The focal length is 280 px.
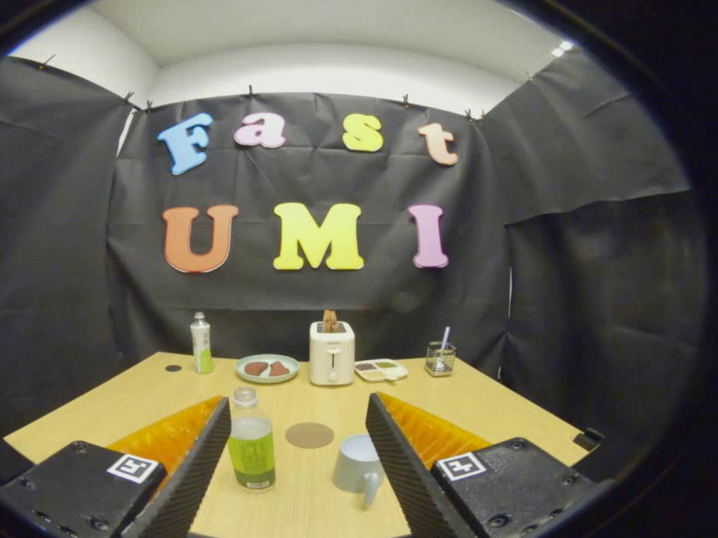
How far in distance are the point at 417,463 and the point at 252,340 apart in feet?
3.357

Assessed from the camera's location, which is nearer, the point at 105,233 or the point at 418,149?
the point at 105,233

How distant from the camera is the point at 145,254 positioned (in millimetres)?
864

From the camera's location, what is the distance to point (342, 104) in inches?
45.58

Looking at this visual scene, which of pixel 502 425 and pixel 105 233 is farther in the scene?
pixel 105 233

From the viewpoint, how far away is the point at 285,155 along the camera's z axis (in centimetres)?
108.1

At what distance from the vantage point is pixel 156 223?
0.903 meters

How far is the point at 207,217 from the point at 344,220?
1.827ft

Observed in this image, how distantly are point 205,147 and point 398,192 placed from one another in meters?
0.895

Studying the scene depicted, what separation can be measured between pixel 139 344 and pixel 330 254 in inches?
35.95

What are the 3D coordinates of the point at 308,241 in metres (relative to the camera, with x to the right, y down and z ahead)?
(-0.196, -0.123, 1.075)

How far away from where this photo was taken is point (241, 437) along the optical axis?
0.243 m

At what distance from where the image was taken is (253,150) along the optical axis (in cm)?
105.0

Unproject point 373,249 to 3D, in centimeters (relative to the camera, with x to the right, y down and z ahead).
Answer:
(6.1, -9.0, 112.8)

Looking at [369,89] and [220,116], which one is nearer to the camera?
[220,116]

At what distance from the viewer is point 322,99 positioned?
113.7 cm

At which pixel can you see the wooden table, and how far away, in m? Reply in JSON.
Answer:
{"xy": [499, 405], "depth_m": 0.565}

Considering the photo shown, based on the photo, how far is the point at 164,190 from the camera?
928mm
